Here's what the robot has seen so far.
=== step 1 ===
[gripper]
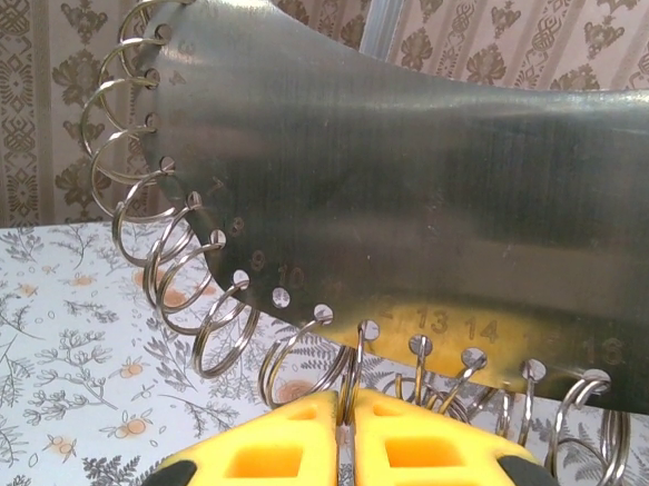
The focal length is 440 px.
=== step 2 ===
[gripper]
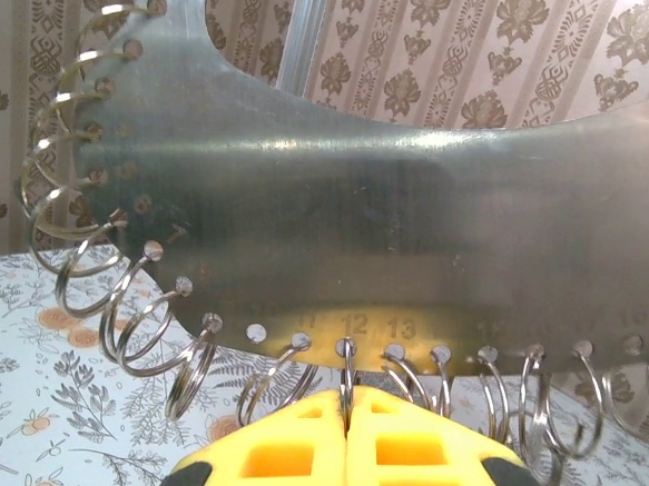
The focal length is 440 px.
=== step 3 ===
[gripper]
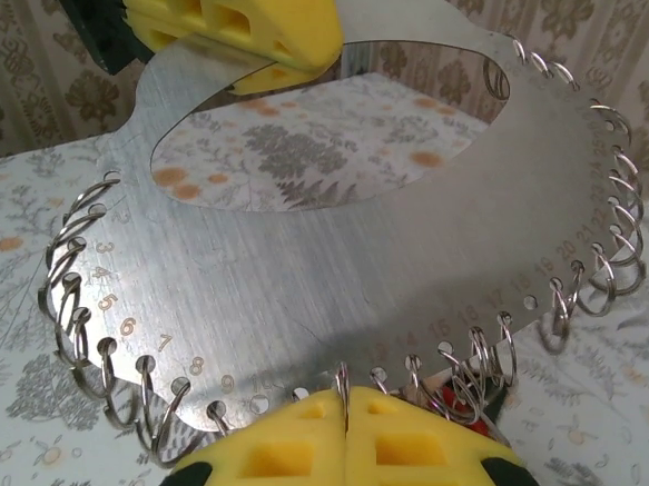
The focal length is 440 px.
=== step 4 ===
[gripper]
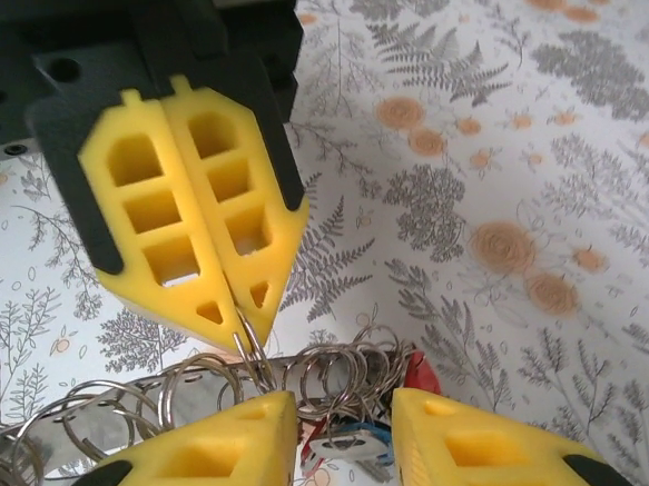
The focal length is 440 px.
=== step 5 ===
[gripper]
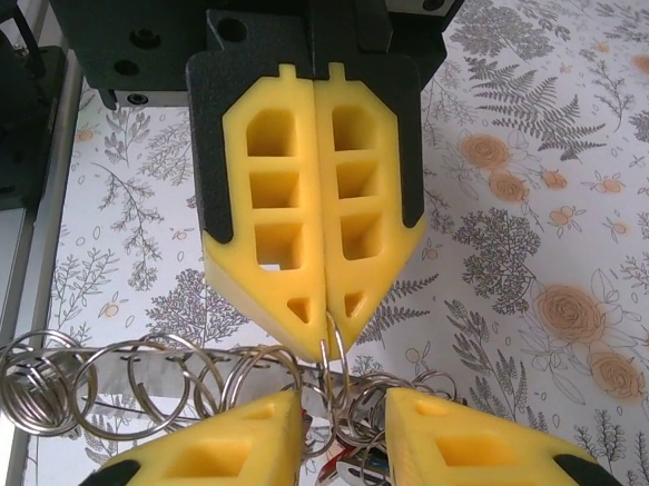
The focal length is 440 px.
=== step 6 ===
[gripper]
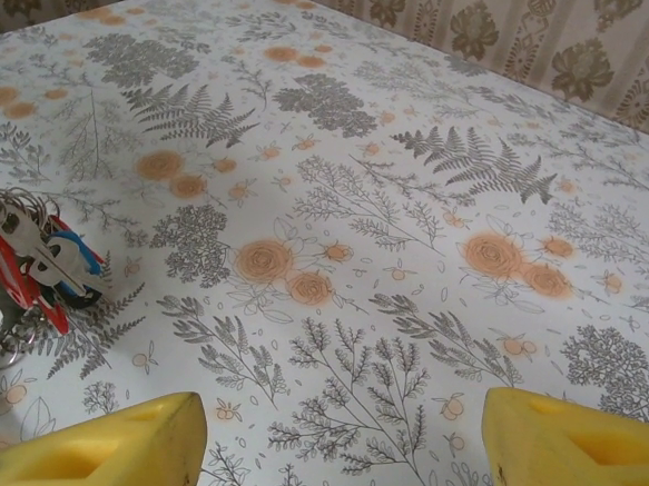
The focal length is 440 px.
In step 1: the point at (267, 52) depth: 0.079 m
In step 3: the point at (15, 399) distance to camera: 0.282 m
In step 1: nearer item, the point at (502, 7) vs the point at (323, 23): The point at (502, 7)
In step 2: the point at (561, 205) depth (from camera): 0.081 m
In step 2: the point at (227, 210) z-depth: 0.089 m
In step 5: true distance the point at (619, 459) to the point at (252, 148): 0.242 m
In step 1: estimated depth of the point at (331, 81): 0.076 m
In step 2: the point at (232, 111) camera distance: 0.087 m
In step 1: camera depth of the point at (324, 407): 0.080 m
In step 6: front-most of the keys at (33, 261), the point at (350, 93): The keys at (33, 261)
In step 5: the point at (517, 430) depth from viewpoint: 0.069 m
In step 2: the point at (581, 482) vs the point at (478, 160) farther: The point at (581, 482)
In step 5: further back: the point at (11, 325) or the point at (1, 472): The point at (11, 325)
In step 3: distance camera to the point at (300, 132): 0.584 m
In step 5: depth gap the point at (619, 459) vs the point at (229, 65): 0.123 m
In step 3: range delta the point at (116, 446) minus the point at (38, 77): -0.305 m
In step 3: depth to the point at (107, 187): 0.114 m
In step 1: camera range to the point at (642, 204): 0.064 m
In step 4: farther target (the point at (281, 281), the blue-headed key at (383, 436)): The blue-headed key at (383, 436)
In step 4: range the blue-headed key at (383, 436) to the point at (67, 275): 0.246 m
